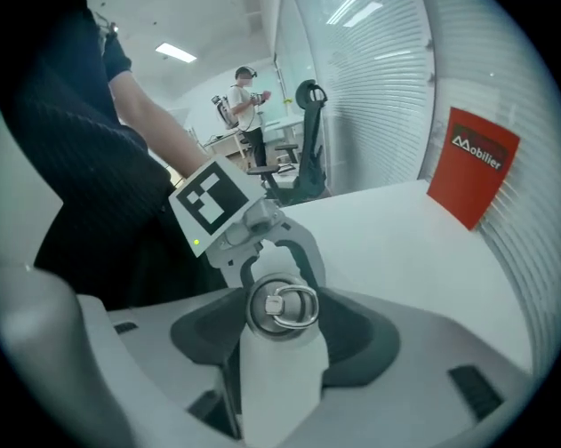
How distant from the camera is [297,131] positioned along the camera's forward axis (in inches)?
97.97

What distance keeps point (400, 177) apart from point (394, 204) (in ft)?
0.98

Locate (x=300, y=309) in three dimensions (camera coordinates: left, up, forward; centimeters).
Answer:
(-1.9, -7.9, 11.1)

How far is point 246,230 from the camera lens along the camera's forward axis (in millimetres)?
135

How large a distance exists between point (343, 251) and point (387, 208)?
17.6 cm

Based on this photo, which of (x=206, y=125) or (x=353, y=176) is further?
(x=206, y=125)

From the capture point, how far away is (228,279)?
132mm

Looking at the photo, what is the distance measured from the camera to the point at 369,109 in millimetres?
462

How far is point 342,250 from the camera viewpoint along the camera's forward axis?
0.861 feet

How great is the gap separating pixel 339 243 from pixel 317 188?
780 mm

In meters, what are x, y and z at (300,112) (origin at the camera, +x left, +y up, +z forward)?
(-0.320, 1.774, 1.754)

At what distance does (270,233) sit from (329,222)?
8.51 inches

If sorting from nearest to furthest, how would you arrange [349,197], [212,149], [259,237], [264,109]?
[259,237] → [349,197] → [264,109] → [212,149]

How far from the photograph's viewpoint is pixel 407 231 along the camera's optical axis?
236 mm

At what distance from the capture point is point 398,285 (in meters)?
0.18

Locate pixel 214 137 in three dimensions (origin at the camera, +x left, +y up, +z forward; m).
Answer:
(2.015, 2.643, 3.444)

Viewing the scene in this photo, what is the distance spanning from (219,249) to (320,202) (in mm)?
307

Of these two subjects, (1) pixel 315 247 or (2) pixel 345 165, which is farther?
(2) pixel 345 165

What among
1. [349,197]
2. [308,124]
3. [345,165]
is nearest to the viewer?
[349,197]

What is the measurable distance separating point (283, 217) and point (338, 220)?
8.53 inches

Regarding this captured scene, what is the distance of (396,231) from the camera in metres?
0.25

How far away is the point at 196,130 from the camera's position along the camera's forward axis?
3242 mm
